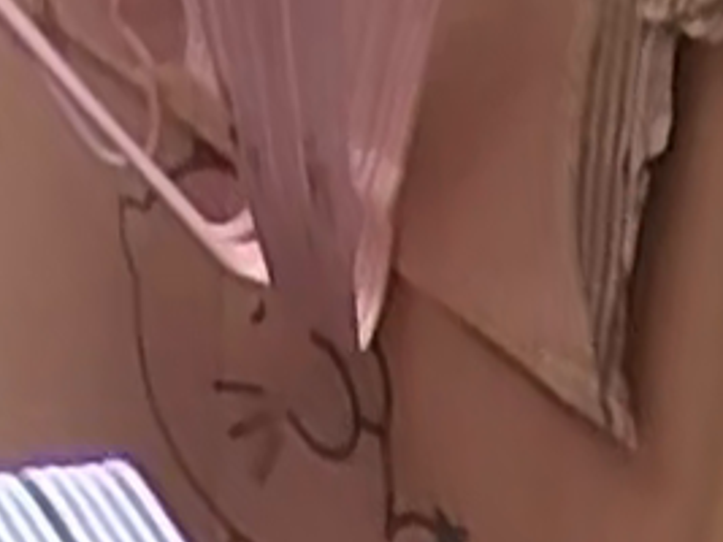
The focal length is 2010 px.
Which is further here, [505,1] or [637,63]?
[505,1]

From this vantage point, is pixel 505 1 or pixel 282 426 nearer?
pixel 505 1

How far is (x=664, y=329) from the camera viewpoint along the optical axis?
0.745 m

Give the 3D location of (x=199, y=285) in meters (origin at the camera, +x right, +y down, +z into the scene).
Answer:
(-0.088, 0.008, 1.105)

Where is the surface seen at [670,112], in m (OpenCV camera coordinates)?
(0.108, -0.055, 0.701)

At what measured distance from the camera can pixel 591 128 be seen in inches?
28.53

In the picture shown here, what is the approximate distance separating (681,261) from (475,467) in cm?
19.2

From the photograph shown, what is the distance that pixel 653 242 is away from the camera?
734mm

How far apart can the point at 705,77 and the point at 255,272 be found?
1.122 ft

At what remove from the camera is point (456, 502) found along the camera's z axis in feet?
2.962

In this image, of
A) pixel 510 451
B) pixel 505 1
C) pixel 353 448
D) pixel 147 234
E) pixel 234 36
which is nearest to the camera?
pixel 234 36

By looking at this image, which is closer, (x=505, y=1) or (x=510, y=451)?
(x=505, y=1)

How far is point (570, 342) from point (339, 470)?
23.5 cm

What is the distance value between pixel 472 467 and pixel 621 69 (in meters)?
0.237

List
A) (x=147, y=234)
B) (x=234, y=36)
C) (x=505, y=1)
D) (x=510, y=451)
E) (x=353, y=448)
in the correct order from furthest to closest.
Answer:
(x=147, y=234)
(x=353, y=448)
(x=510, y=451)
(x=505, y=1)
(x=234, y=36)

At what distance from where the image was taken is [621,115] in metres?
0.710

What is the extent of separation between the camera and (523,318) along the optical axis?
80.8 centimetres

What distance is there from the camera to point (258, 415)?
3.584ft

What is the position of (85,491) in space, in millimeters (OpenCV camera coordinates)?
(-90, 72, 668)

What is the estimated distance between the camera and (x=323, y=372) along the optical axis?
969 millimetres

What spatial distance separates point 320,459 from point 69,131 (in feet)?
0.811

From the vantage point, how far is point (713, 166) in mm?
701

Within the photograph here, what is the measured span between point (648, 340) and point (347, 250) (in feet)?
0.528
